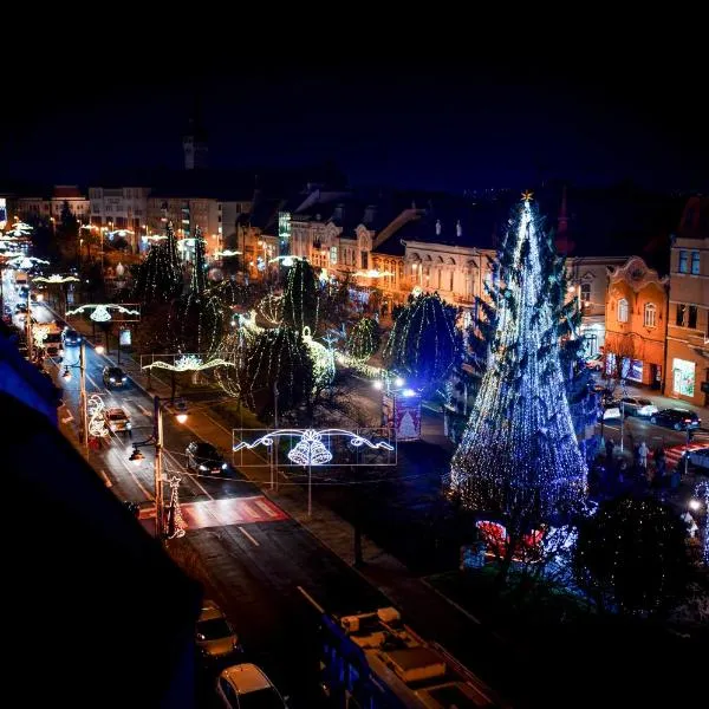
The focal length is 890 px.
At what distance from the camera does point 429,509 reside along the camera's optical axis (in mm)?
32188

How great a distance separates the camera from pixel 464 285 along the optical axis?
66688 mm

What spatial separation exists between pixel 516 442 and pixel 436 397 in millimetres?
23549

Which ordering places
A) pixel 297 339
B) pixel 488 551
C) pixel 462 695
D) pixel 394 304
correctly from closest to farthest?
pixel 462 695, pixel 488 551, pixel 297 339, pixel 394 304

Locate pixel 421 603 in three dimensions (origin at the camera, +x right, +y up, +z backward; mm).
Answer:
(1841, -6859, -24422)

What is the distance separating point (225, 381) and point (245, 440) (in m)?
7.04

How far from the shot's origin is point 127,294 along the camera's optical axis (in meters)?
73.6

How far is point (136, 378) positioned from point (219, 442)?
17.9m

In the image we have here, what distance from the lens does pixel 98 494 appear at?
5930mm

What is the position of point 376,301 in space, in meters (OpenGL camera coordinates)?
(1.96, 4.71, -79.38)

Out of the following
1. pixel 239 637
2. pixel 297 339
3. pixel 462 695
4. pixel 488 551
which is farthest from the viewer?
pixel 297 339

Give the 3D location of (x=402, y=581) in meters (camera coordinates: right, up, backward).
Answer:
(1.40, -6.64, -25.86)

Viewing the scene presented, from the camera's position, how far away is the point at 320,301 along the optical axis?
222ft

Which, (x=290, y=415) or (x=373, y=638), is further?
(x=290, y=415)

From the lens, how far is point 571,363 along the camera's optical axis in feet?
112

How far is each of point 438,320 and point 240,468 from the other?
16.3 metres

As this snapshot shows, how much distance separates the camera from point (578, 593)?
24.8 meters

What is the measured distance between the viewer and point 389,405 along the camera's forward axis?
40.1 m

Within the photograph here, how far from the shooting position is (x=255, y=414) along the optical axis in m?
43.8

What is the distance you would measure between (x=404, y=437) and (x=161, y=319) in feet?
73.1

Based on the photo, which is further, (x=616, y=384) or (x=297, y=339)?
(x=616, y=384)

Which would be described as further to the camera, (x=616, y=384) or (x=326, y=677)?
(x=616, y=384)

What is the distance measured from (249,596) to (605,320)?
38.3m
